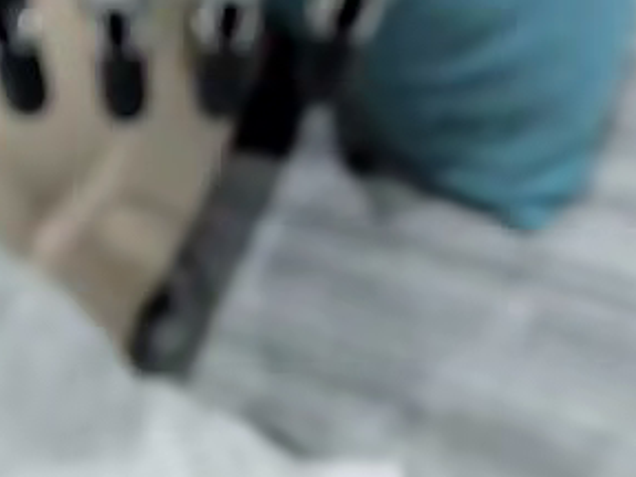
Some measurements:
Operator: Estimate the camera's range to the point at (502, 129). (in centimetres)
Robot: 49.2
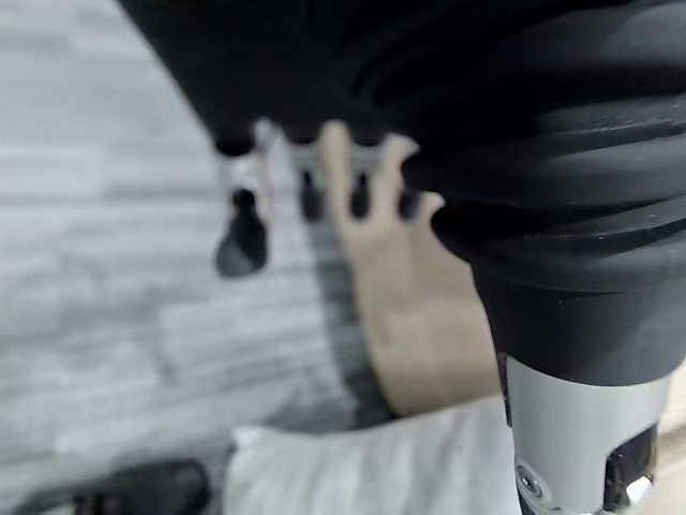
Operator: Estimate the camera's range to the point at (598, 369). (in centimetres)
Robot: 9.2
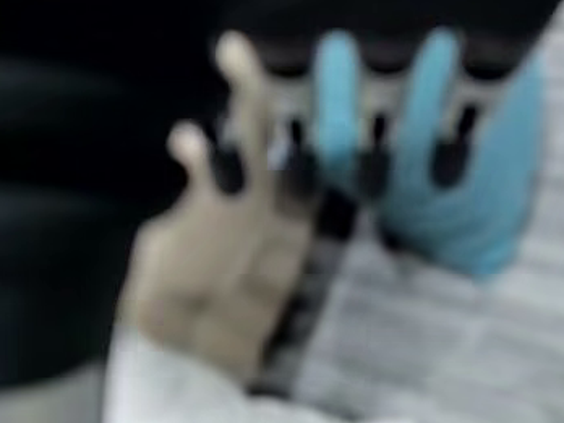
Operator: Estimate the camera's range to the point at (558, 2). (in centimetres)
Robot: 7.7
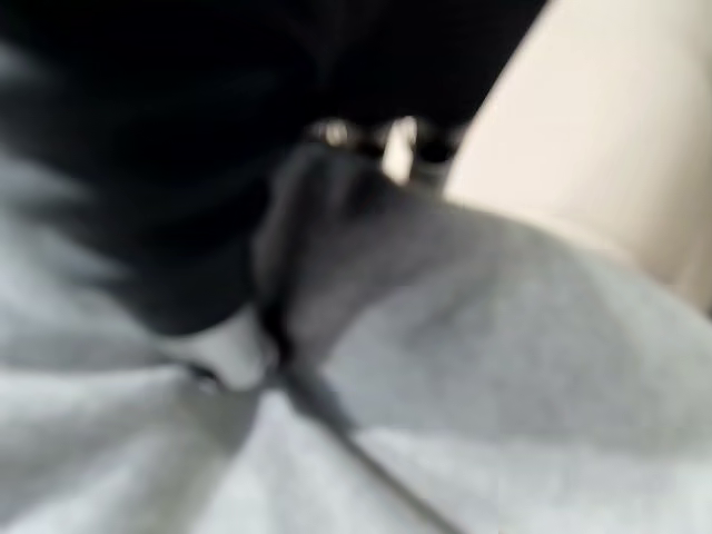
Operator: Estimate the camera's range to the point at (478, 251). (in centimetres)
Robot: 11.6
